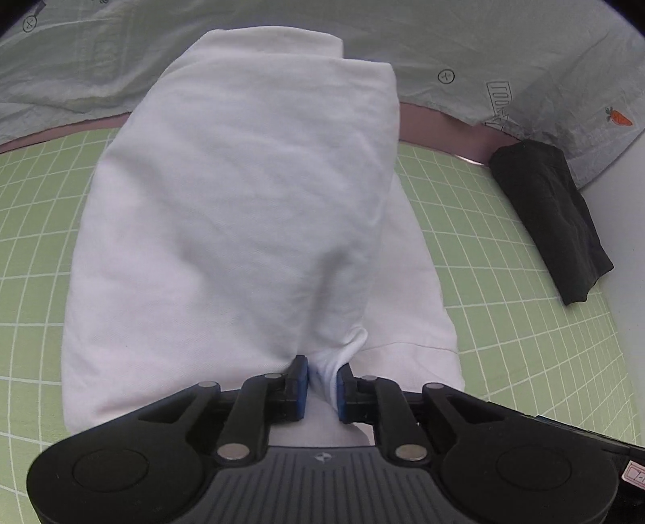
For this image, determine the depth of the pale printed sheet at x=121, y=72. I need it in inches. A rough figure will do. Digits only.
Answer: 9
Is the separation between the surface at x=541, y=429 and the camera under 5 in?
Answer: Yes
What is the depth value of the surface at x=325, y=319? I need it in inches. A rough figure will do. Digits only.
Answer: 5
